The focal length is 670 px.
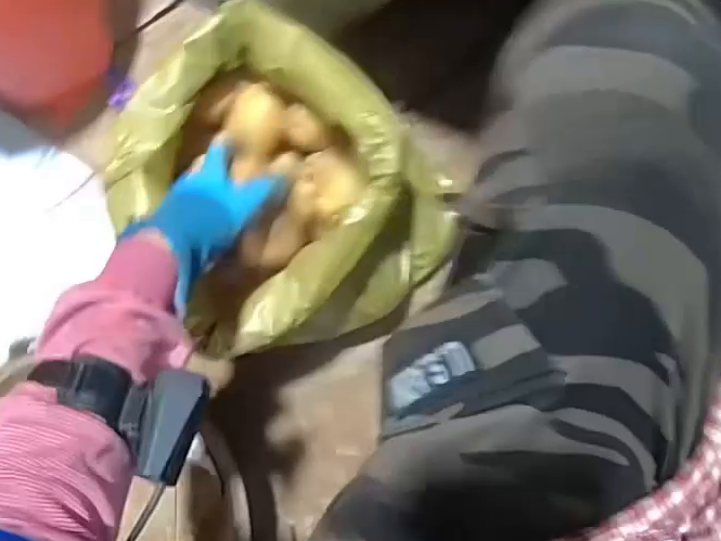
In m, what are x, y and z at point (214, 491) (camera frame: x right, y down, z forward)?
(-0.169, 0.254, 0.729)

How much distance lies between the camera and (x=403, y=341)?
0.36m

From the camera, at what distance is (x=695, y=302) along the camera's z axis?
0.968 ft

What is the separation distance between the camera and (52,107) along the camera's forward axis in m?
0.79

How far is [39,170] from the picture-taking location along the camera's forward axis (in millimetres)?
795

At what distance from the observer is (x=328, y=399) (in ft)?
2.33

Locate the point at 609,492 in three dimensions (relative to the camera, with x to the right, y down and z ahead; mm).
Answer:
(130, 110, 313)

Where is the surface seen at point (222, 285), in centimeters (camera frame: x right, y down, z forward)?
(-12.6, 1.2, 60.7)

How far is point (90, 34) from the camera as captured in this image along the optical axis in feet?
2.51

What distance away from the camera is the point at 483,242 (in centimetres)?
31.7

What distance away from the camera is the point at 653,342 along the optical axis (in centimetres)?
29.5

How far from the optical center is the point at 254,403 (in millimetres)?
732
